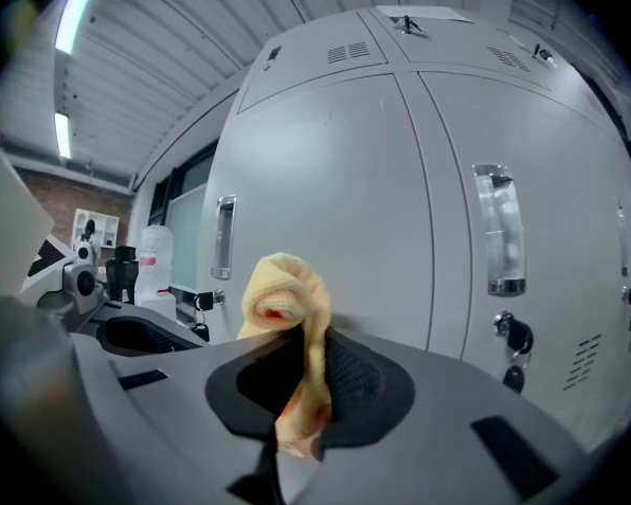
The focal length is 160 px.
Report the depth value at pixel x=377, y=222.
0.122 metres

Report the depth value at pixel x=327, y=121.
0.147 metres

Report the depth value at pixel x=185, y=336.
0.100 metres

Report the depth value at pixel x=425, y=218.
0.108 metres

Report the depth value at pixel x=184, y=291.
1.911 metres

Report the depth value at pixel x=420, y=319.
0.104 metres

